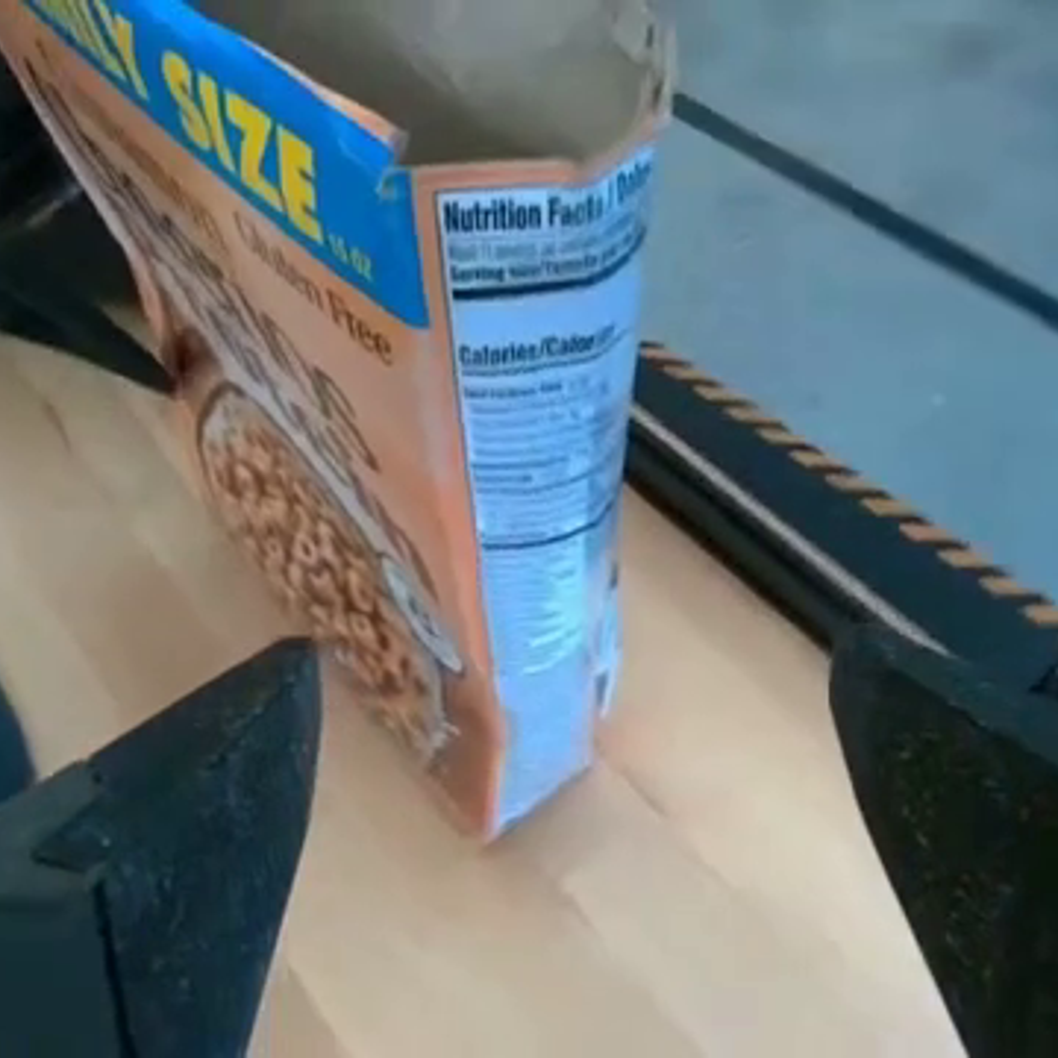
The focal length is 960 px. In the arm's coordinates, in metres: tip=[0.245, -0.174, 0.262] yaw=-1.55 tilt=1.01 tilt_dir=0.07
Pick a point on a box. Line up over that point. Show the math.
Box: at (506, 442)
Where the gripper would land: (566, 1056)
Gap right in the image ≈ -0.007 m
Gap up in the image ≈ 0.057 m
Image right, in the arm's axes = (cos(yaw), sin(yaw)) = (cos(-1.55), sin(-1.55)) = (0.021, -1.000)
Image up, in the arm's axes = (-sin(yaw), cos(yaw)) = (1.000, 0.021)
Move = gap right × image right + gap up × image up = -0.007 × (0.021, -1.000) + 0.057 × (1.000, 0.021) = (0.057, 0.008) m
New position = tip + move = (0.245, -0.174) + (0.057, 0.008) = (0.302, -0.166) m
Distance to move = √(0.057² + 0.008²) = 0.058 m
Lined up already (within 0.02 m)? 0.058 ≥ 0.02, so no
